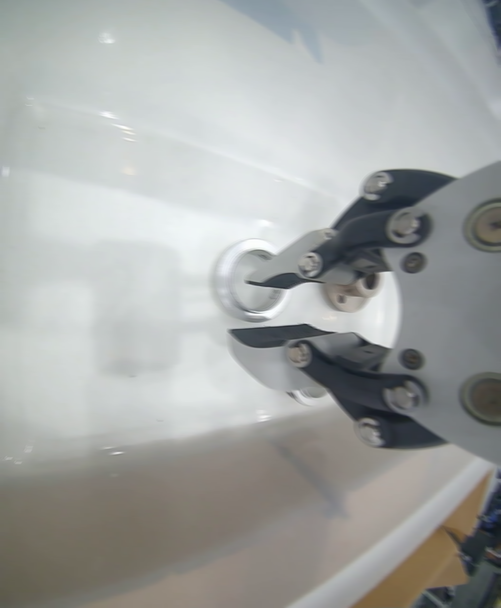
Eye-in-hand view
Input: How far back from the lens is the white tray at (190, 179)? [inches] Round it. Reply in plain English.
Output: Looking through the camera, the white tray at (190, 179) is about 5 inches away.
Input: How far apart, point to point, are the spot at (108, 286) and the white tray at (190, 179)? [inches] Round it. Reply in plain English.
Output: The distance separating the spot at (108, 286) and the white tray at (190, 179) is roughly 3 inches.
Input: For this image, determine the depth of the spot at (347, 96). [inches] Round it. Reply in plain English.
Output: From the lens, the spot at (347, 96) is about 7 inches away.
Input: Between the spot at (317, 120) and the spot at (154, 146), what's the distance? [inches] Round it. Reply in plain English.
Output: The distance of the spot at (317, 120) from the spot at (154, 146) is about 5 inches.
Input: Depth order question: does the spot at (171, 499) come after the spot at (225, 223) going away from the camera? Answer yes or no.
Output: No.
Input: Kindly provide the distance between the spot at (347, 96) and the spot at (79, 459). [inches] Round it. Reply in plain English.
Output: Going straight from the spot at (347, 96) to the spot at (79, 459) covers 12 inches.
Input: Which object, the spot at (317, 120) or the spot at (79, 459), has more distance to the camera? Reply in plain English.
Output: Comparing how far the spot at (317, 120) and the spot at (79, 459) are from the camera, the farther is the spot at (317, 120).
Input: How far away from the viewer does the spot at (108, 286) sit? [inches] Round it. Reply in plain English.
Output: In camera coordinates, the spot at (108, 286) has a depth of 4 inches.
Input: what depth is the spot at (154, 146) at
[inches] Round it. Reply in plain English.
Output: The distance from the camera to the spot at (154, 146) is 5 inches.
